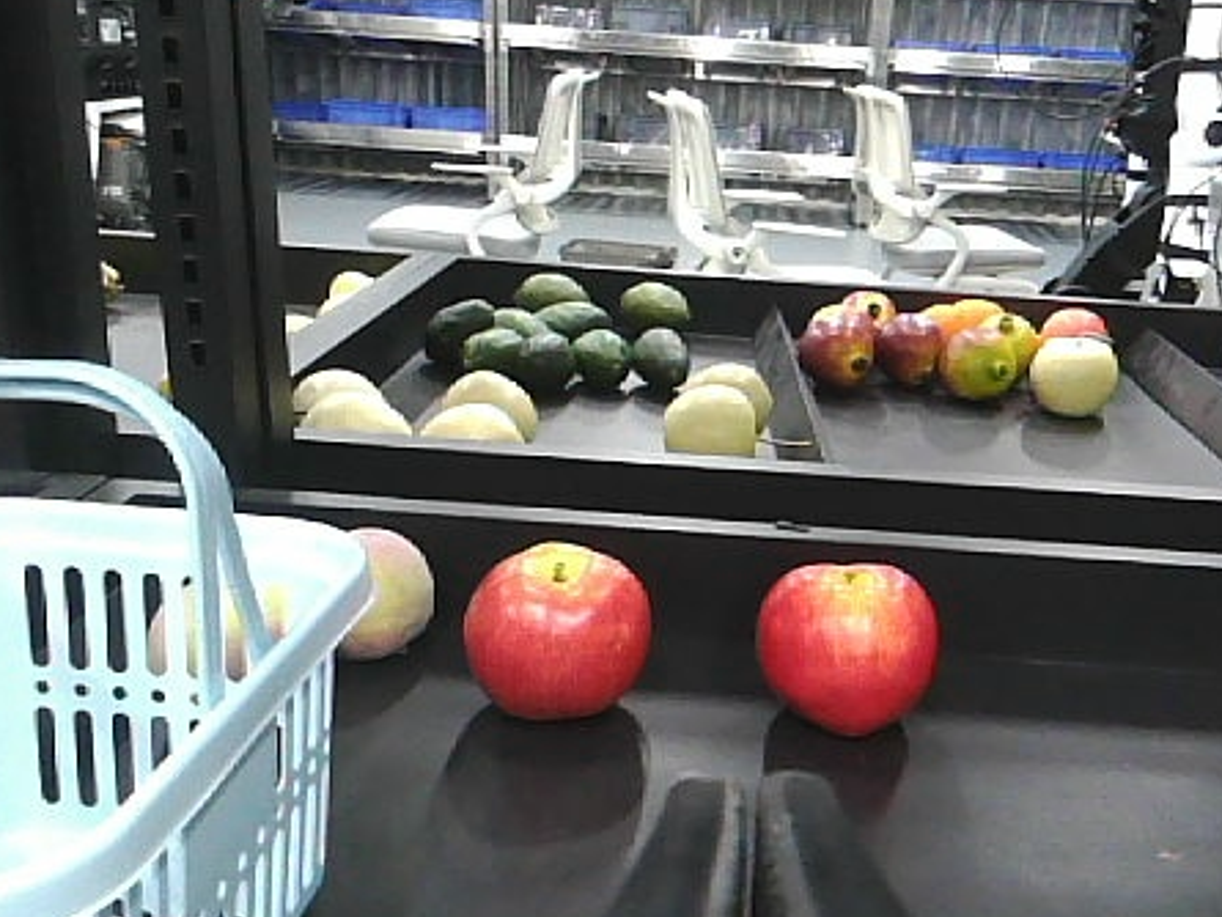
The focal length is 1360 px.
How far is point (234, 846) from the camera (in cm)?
45.8
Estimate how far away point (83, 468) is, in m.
0.894
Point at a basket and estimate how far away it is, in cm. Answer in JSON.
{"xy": [100, 868], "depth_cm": 33.7}
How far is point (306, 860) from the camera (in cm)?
54.0
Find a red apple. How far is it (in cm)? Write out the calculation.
Location: (556, 621)
Opposite edges: (462, 630), (649, 630)
Size in the image = 649 − 462 = 187 px
Real size ≈ 9.7 cm
Distance from the camera = focal length × real size / size in the image = 1360 × 9.7 / 187 = 70.5 cm
